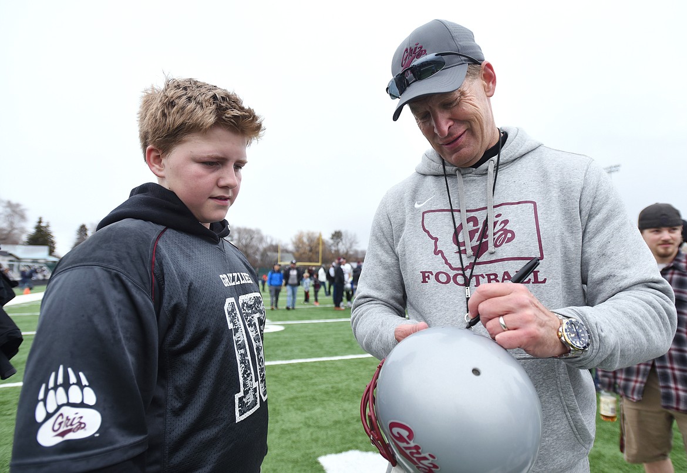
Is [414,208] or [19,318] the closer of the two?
[414,208]

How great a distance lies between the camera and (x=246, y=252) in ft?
240

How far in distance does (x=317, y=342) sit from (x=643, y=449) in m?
5.75

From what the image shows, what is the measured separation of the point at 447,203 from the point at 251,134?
0.89 metres

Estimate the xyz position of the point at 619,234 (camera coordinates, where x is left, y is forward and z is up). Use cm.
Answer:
(-92, 131, 1)

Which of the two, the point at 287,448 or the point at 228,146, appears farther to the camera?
the point at 287,448

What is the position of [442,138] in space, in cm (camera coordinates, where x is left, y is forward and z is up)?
(-39, 154, 38)

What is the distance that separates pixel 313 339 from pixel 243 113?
7129 mm

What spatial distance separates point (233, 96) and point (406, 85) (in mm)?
719

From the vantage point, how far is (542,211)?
1450mm

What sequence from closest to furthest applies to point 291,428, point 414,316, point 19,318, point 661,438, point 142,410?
1. point 142,410
2. point 414,316
3. point 661,438
4. point 291,428
5. point 19,318

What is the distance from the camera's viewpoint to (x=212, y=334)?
53.5 inches

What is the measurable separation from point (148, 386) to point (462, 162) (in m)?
1.36

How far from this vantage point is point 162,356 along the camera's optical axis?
1.22 metres

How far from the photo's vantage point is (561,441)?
1.36 meters

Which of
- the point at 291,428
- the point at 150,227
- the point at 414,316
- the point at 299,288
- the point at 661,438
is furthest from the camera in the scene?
the point at 299,288

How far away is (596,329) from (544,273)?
331mm

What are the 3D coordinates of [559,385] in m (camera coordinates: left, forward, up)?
(-0.75, 1.38, -0.52)

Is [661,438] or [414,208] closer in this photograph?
[414,208]

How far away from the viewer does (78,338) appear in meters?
0.97

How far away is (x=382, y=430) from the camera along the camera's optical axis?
125 cm

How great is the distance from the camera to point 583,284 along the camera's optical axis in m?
1.45

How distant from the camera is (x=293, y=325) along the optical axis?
10.0 metres
